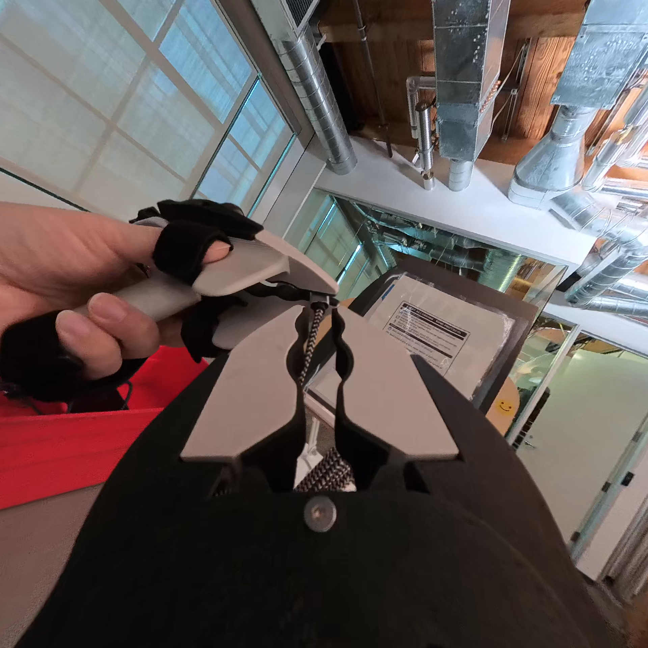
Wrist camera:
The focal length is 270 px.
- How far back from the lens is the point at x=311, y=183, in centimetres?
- about 342.0 centimetres
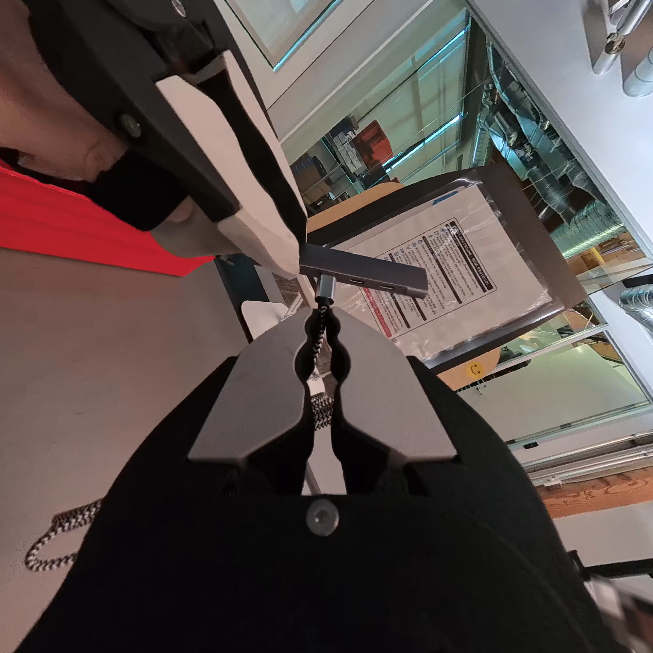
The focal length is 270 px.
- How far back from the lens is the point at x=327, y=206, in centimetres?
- about 411.6 centimetres
